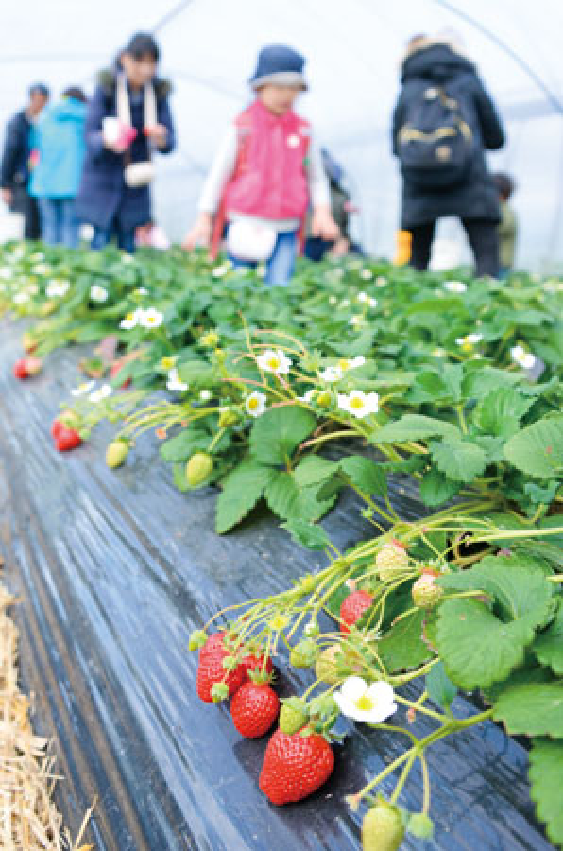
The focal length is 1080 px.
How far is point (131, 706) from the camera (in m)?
2.425
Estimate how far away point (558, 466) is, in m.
2.240
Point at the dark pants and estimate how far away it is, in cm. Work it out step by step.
Pixel: (477, 243)
Edge pixels: (412, 243), (497, 246)
Size in the image = √((497 − 412)² + (246 − 243)²) = 85 px
True size ≈ 35.3 cm
Distance = focal length × true size / size in the image = 1080 × 35.3 / 85 = 448.5 cm
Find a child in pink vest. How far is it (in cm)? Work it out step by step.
Pixel: (267, 176)
Edge pixels: (254, 265), (284, 48)
Size in the image = √((284 − 254)² + (265 − 48)²) = 219 px
True size ≈ 85.1 cm
Distance = focal length × true size / size in the image = 1080 × 85.1 / 219 = 419.7 cm
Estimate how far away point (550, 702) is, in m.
2.003
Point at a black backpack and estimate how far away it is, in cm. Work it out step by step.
Pixel: (435, 140)
Edge pixels: (435, 86), (437, 190)
Size in the image = √((437 − 435)² + (190 − 86)²) = 104 px
True size ≈ 41.3 cm
Distance = focal length × true size / size in the image = 1080 × 41.3 / 104 = 428.9 cm
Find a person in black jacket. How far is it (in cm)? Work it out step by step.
Pixel: (478, 176)
Edge pixels: (439, 40), (478, 275)
Size in the image = √((478 − 439)² + (275 − 40)²) = 238 px
True size ≈ 96.4 cm
Distance = focal length × true size / size in the image = 1080 × 96.4 / 238 = 437.4 cm
